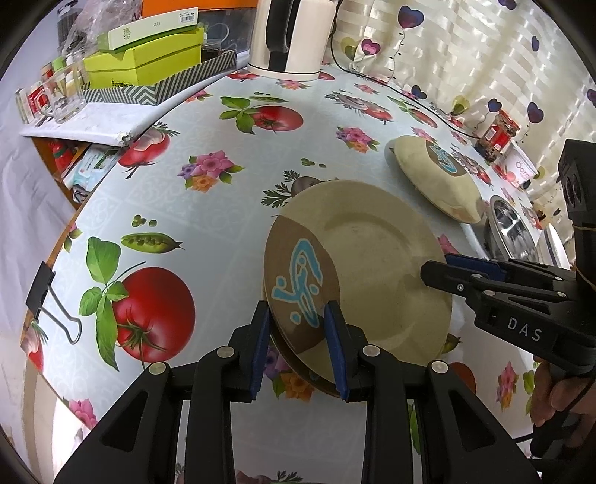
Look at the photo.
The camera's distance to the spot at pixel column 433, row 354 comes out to 13 cm.
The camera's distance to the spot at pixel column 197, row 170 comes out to 19 cm.
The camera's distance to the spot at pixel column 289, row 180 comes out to 20 cm.
